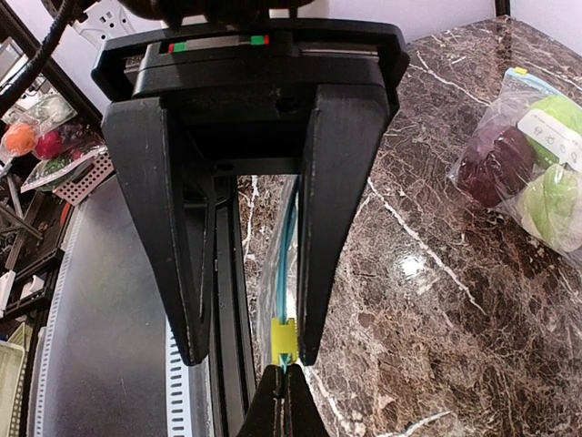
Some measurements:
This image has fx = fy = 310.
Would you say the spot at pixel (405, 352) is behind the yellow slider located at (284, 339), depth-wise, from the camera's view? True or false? true
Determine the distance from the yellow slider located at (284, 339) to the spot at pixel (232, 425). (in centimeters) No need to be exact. 27
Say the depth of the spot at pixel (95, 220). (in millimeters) 644
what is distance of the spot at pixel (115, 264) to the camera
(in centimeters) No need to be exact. 52
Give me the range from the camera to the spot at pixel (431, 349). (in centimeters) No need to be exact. 25
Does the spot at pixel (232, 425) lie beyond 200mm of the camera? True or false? true
